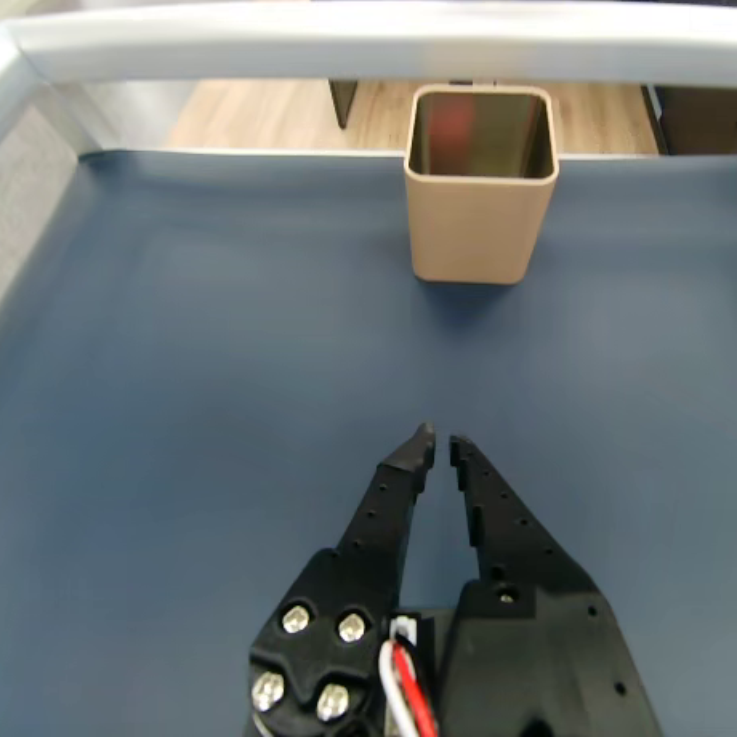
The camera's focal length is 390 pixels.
What's the grasp width for the container? Reply in plain English.
That'd be about 6.9 cm.
